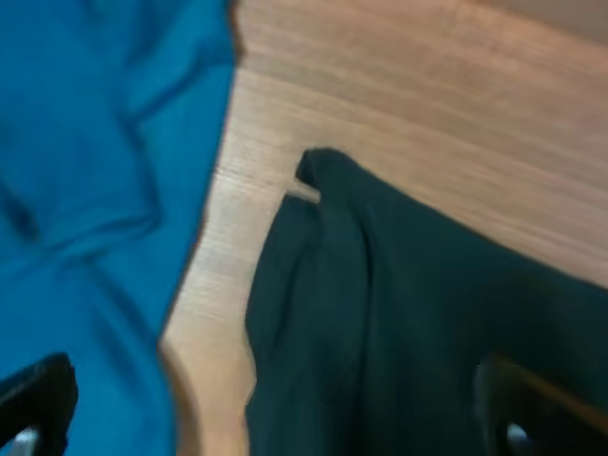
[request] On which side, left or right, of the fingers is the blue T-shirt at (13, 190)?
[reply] left
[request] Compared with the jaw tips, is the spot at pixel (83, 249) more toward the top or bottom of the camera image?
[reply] top
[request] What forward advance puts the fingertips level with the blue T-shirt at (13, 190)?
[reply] 16.8 cm
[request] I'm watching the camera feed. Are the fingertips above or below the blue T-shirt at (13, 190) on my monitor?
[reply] below
